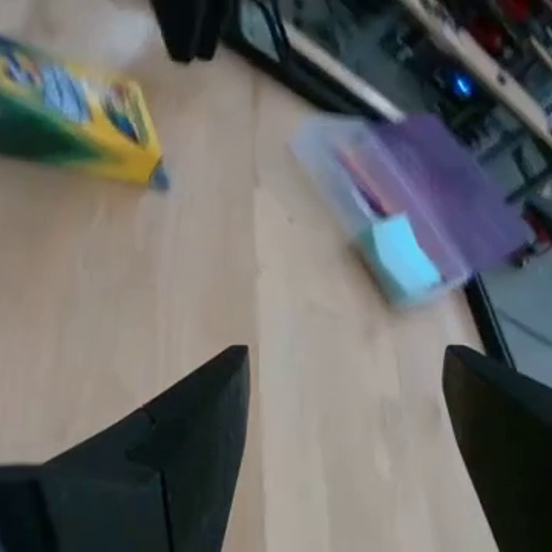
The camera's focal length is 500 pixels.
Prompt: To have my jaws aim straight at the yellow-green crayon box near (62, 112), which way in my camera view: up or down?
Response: Shift up.

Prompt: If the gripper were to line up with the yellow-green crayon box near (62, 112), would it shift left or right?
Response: My answer: left.

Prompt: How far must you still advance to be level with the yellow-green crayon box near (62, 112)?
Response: 20.2 cm more.

